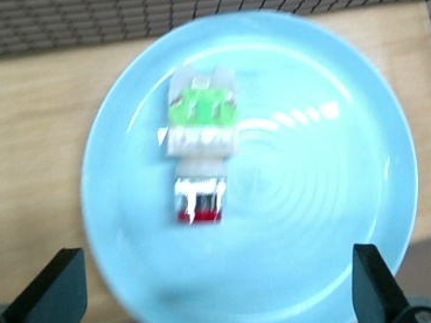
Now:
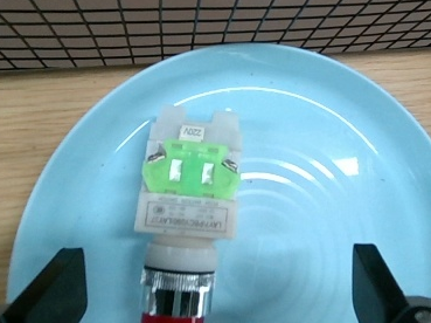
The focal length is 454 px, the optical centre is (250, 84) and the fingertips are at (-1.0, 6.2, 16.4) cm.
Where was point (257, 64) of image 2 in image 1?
[244, 29]
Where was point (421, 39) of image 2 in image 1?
out of view
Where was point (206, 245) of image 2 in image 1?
[218, 162]
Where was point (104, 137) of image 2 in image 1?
[135, 92]
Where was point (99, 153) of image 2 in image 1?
[132, 104]
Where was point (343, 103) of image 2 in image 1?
[313, 53]
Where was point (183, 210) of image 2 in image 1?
[200, 138]
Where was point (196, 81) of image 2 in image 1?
[199, 44]
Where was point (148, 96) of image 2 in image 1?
[164, 59]
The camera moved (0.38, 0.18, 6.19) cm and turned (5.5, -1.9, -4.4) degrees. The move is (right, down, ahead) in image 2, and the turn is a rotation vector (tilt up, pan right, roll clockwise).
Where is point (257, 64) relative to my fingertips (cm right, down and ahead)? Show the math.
Same point in image 1: (244, 29)
Lens distortion: small
Corrected for the turn = (244, 29) rotated by (-5.5, 1.9, 4.4) degrees = (262, 73)
Parallax in y = 73 - 64 = 9 px, too small to triangulate
Depth ≈ 20.3 cm
Right of the camera = (x - centre x) * depth / focal length = (257 - 250) * 20.3 / 454 = 0.3 cm
Down from the camera = (y - centre y) * depth / focal length = (64 - 84) * 20.3 / 454 = -0.9 cm
From the fingertips = (right, down, depth) - fingertips = (0.3, -0.9, 20.3) - (-1.0, 6.2, 16.4) = (1.3, -7.1, 3.9) cm
Between the fingers? no
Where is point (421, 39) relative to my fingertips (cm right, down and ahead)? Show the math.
Same point in image 1: out of view, so can't triangulate
Depth ≈ 22.8 cm
Right of the camera = (x - centre x) * depth / focal length = (421 - 250) * 22.8 / 454 = 8.6 cm
Down from the camera = (y - centre y) * depth / focal length = (39 - 84) * 22.8 / 454 = -2.3 cm
From the fingertips = (right, down, depth) - fingertips = (8.6, -2.3, 22.8) - (-1.0, 6.2, 16.4) = (9.6, -8.5, 6.4) cm
Between the fingers? no
